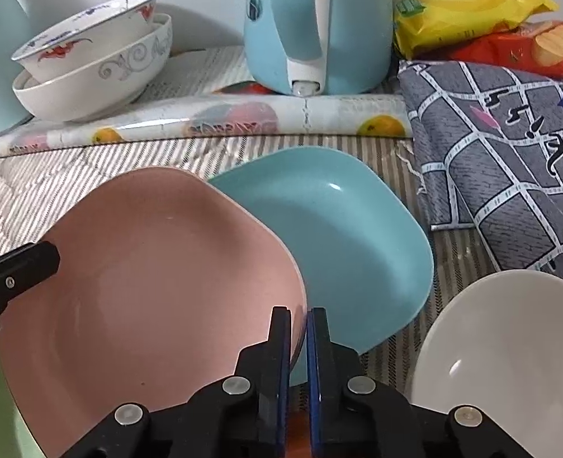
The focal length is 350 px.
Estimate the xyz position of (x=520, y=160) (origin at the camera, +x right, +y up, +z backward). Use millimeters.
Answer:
(156, 45, -183)

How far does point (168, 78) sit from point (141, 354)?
12.62 inches

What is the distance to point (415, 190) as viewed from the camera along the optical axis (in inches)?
9.40

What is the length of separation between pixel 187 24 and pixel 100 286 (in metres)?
0.367

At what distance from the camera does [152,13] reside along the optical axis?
29.3 centimetres

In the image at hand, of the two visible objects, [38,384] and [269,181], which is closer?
[38,384]

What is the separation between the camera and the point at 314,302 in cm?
19.3

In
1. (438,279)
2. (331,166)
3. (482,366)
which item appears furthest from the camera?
(331,166)

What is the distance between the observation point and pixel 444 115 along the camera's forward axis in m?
0.194

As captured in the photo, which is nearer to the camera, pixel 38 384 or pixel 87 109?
pixel 38 384

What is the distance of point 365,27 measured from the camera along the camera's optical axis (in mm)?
246

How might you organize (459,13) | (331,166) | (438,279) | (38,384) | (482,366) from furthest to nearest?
(459,13)
(331,166)
(438,279)
(482,366)
(38,384)

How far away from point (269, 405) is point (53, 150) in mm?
364

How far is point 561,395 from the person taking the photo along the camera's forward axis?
0.133 m

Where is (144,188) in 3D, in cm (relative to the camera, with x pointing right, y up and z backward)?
(-7.3, 2.1, -17.2)

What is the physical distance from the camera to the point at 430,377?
0.117 m

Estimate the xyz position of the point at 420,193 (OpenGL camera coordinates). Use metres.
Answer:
(0.100, 0.026, -0.233)

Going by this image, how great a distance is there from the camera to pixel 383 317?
175 millimetres

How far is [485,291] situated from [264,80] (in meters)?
0.259

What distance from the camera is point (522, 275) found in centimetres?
13.2

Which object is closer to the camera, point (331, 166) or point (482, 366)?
point (482, 366)

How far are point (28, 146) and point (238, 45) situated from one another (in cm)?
29.1

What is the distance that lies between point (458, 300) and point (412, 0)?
1.009ft
